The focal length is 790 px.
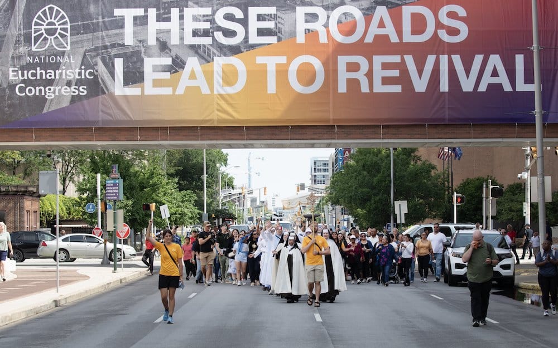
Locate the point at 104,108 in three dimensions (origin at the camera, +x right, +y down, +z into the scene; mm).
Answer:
(-6492, -2443, 29297)

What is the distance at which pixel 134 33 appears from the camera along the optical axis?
29.7 metres

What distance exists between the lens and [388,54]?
2914cm

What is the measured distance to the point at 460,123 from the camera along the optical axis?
29016 mm

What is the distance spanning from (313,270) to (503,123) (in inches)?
532

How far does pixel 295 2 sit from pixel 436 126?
7.02m

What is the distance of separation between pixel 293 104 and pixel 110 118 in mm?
6820

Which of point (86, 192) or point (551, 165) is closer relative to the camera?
point (86, 192)

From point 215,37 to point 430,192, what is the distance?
31.7 m

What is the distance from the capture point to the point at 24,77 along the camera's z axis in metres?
29.8

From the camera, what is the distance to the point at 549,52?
29125 millimetres

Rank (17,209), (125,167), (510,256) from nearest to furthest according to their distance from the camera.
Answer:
(510,256)
(125,167)
(17,209)

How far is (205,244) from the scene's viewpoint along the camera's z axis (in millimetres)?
26688

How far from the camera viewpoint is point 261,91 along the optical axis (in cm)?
2908

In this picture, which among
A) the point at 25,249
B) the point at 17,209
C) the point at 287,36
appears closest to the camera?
the point at 287,36

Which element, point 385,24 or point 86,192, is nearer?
point 385,24

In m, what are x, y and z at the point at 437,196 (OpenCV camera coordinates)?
(11.60, 1.68, 57.88)

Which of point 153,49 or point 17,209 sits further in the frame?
point 17,209

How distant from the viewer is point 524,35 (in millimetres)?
29234

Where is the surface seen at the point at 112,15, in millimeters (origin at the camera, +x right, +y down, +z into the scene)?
(-6292, -6006, 29922)

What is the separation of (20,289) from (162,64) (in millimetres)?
10381

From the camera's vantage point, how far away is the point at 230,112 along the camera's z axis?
2897cm

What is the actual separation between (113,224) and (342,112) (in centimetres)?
1121
